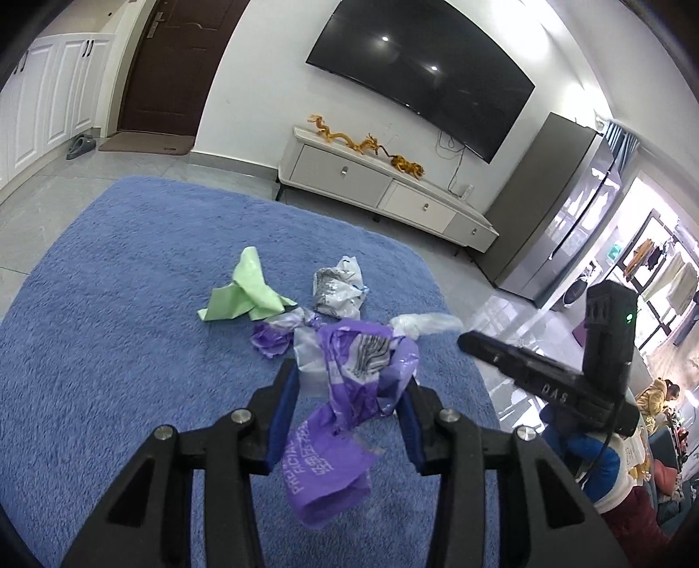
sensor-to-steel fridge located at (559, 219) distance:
158.9 centimeters
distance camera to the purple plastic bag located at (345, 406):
10.1 centimeters
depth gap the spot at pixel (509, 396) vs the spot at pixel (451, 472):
105.7 centimeters
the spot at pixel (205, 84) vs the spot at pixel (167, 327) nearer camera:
the spot at pixel (167, 327)
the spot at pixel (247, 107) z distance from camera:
123.1 centimeters
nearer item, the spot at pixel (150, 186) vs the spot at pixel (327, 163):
the spot at pixel (150, 186)
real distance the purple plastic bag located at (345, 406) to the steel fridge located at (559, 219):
236.9 centimeters
